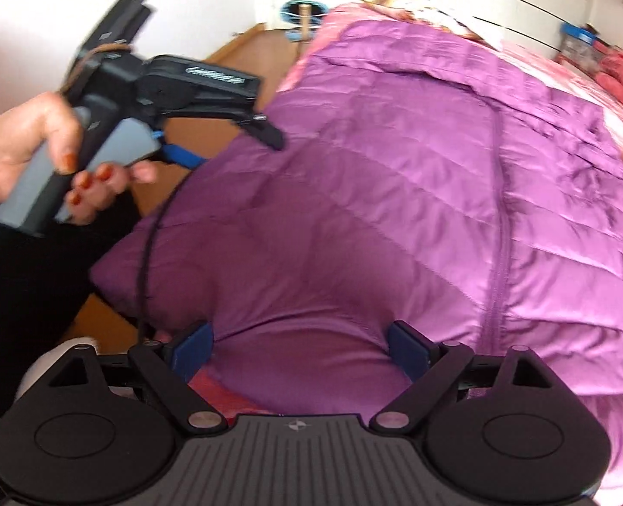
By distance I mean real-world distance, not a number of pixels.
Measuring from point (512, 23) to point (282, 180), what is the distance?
2769 mm

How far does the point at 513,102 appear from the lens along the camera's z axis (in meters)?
0.34

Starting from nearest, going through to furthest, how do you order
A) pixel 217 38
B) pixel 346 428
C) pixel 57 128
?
pixel 346 428
pixel 57 128
pixel 217 38

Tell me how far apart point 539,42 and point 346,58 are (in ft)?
8.73

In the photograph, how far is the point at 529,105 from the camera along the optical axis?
13.40 inches

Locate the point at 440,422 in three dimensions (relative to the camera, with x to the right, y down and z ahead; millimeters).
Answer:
(25, 34, 54)

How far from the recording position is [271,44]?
2198 millimetres

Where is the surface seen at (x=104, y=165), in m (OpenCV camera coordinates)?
(-0.133, -0.057, 0.171)

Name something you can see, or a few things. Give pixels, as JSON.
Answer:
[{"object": "coat", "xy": [362, 218]}]

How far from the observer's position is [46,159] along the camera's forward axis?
14.7cm

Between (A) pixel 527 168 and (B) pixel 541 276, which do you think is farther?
(A) pixel 527 168

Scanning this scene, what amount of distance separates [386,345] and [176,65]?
7.58 inches

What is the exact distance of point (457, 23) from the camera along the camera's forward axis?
0.79 meters

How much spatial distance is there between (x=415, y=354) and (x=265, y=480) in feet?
0.26

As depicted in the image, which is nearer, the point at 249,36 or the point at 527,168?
the point at 527,168

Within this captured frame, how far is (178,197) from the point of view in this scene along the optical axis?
20.2 centimetres

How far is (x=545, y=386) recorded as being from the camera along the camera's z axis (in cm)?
6.1

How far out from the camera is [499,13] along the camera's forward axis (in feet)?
5.32
